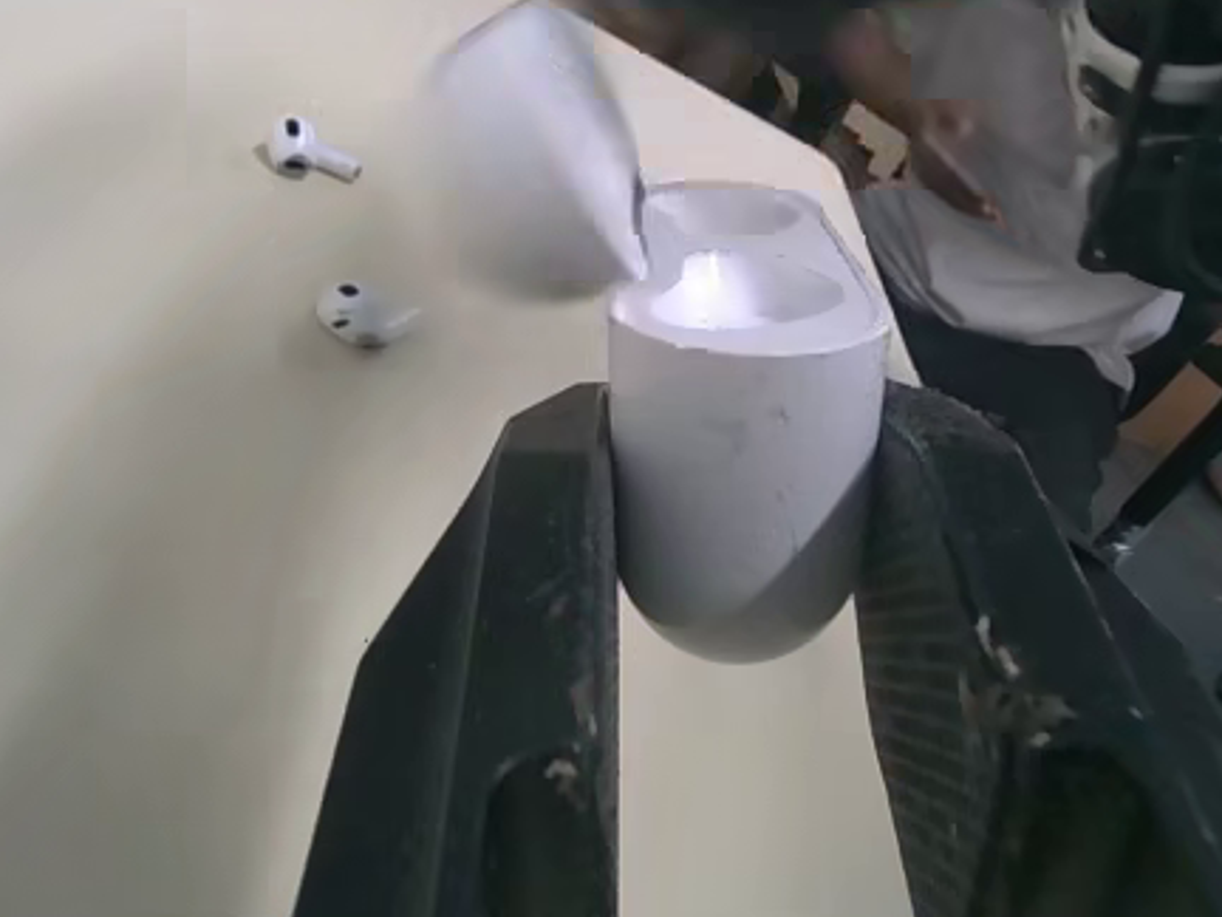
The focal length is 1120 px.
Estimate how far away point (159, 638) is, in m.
0.189
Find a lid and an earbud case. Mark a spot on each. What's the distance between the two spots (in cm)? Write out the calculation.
Lid: pixel (533, 157), depth ~ 7.9 cm
Earbud case: pixel (739, 468), depth ~ 7.8 cm
Gap across the image ~ 2.6 cm
Depth gap = 7.9 - 7.8 = 0.1 cm
Distance = sqrt(gap across the image**2 + depth gap**2) = sqrt(2.6**2 + 0.1**2) = 2.6 cm
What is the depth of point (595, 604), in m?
0.067
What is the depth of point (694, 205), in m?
0.091
